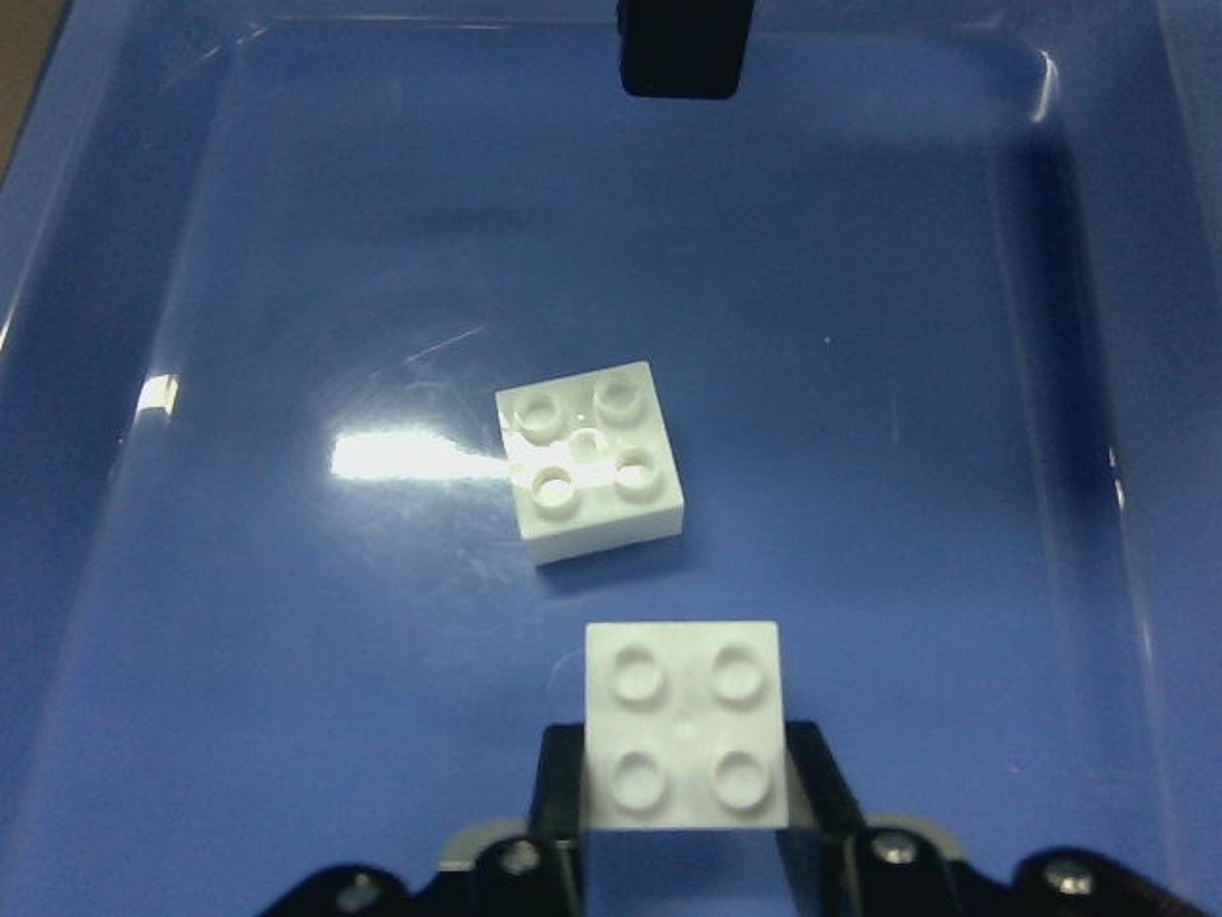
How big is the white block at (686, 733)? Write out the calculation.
Actual size ≈ 3.1 cm
Edge pixels: (686, 623), (686, 828)
Apparent size = 828 - 623 = 205 px
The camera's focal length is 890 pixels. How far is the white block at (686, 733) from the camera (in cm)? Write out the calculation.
Depth = focal length * actual size / apparent size = 890 * 3.1 / 205 = 13.5 cm
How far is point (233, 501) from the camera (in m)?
0.193
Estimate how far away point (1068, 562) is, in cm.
18.1
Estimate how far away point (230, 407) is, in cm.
20.1
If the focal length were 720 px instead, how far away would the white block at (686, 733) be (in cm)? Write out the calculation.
Depth = focal length * actual size / apparent size = 720 * 3.1 / 205 = 10.9 cm
